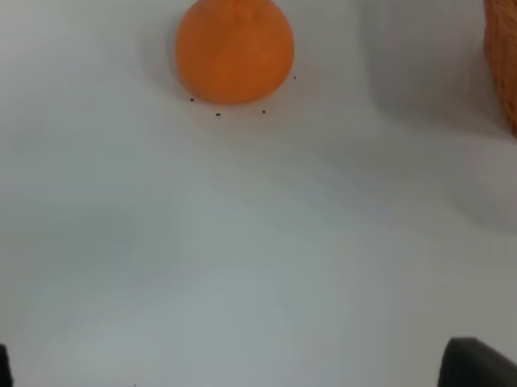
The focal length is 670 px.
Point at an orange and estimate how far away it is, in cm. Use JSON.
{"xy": [235, 41], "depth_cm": 43.8}
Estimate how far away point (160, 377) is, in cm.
37.8
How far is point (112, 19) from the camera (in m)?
0.54
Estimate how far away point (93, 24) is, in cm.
53.3
